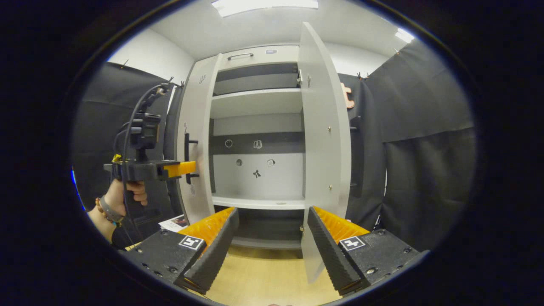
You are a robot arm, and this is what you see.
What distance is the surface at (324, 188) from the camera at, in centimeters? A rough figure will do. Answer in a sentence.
The distance between the lens and the surface at (324, 188) is 22 centimeters.
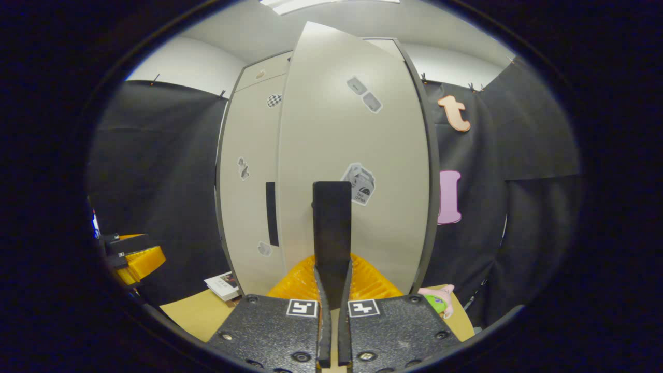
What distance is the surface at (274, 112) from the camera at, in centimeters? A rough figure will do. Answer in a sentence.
The distance between the lens and the surface at (274, 112) is 33 centimeters.
